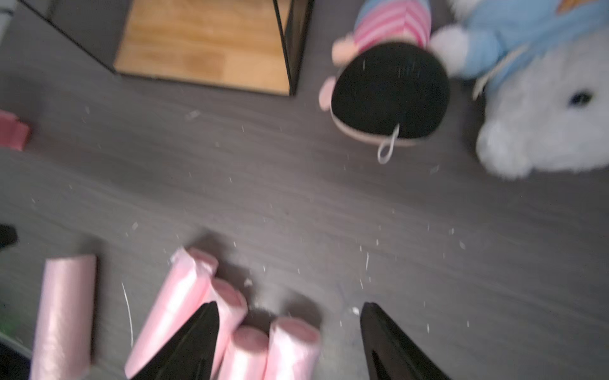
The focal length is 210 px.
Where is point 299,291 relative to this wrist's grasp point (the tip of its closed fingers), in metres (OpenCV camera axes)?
(0.007, 0.066, 0.171)

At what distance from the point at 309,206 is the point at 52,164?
0.43 m

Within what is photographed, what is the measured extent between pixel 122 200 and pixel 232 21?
0.30m

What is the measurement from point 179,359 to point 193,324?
0.52 inches

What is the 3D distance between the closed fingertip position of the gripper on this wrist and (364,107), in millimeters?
181

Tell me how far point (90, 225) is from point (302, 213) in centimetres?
32.5

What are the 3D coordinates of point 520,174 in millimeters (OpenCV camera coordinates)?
(229, -16, 214)

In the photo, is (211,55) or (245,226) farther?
(211,55)

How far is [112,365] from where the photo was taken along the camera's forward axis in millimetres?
288

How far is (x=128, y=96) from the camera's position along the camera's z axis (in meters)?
0.35

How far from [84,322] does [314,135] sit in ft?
1.26

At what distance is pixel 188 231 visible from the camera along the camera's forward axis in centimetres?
29.9

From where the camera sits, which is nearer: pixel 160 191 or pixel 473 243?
pixel 473 243

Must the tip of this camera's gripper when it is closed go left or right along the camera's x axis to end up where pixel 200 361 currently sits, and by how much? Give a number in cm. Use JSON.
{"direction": "left", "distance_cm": 3.5}

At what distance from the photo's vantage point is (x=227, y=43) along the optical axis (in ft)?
1.03

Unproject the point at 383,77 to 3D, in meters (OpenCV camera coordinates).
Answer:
(0.082, -0.097, 0.193)

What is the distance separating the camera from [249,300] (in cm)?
27.4

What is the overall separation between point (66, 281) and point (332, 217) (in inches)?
13.72

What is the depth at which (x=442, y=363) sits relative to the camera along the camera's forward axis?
0.23 meters

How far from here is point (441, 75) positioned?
0.19m

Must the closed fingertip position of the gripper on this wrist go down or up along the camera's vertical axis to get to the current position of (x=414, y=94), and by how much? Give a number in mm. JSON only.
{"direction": "up", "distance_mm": 131}

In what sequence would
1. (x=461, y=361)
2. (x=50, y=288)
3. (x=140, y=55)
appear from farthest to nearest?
(x=140, y=55) > (x=50, y=288) > (x=461, y=361)

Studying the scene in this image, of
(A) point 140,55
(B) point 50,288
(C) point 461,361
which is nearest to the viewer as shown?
(C) point 461,361

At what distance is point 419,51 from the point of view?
19.7 cm

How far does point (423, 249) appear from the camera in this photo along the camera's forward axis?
0.829 ft

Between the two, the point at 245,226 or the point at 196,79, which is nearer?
the point at 245,226

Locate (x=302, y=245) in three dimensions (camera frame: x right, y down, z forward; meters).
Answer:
(0.012, 0.065, 0.274)
